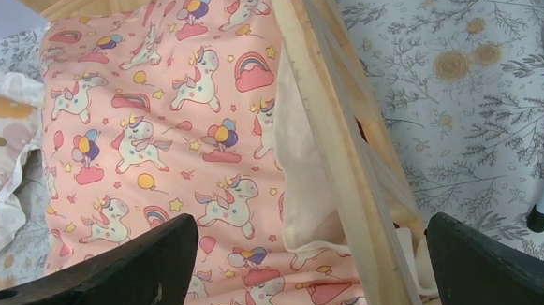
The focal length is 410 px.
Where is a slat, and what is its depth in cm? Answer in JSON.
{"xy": [388, 284], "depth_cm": 15.0}
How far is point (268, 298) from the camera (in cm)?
29.6
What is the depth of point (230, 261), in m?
0.32
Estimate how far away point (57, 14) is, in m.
0.56
